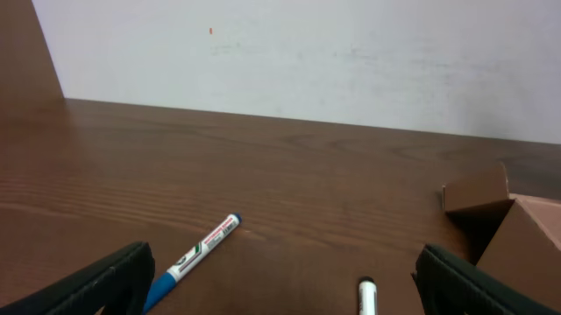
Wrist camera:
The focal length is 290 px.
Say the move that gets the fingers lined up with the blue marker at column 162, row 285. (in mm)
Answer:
Left: 108 mm / down: 144 mm
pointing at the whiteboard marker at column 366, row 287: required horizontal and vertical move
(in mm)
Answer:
Right: 77 mm / down: 148 mm
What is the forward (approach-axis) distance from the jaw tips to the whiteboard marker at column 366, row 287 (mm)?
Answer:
~110 mm
